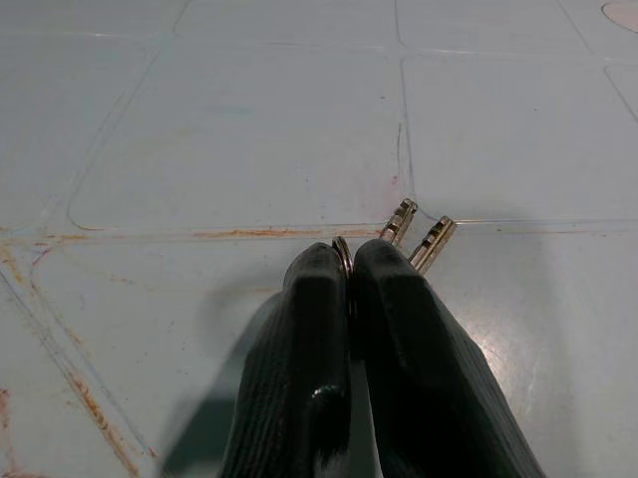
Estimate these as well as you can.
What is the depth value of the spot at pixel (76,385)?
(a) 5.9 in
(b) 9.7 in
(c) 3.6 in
(c) 3.6 in
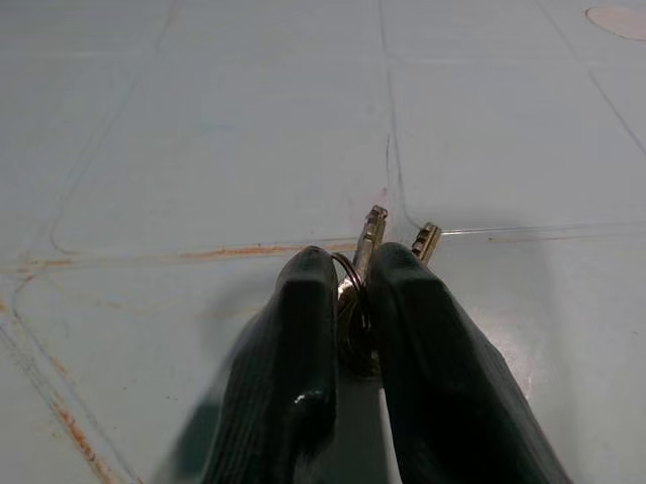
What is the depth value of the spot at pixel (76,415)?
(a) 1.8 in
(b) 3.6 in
(b) 3.6 in
